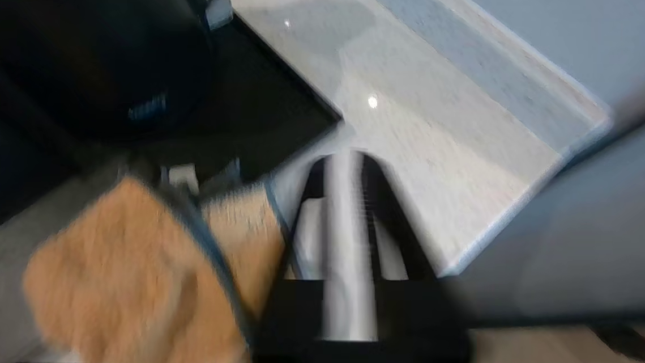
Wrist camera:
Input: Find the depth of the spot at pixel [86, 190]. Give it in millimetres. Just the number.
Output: 231
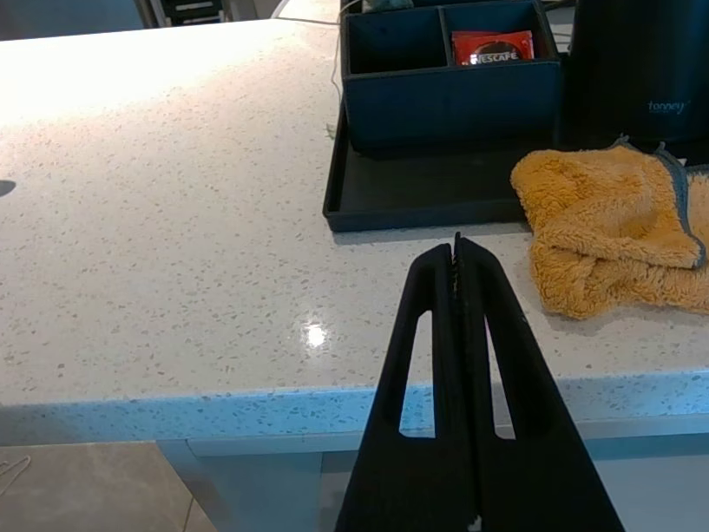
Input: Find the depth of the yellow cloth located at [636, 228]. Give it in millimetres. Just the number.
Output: 301
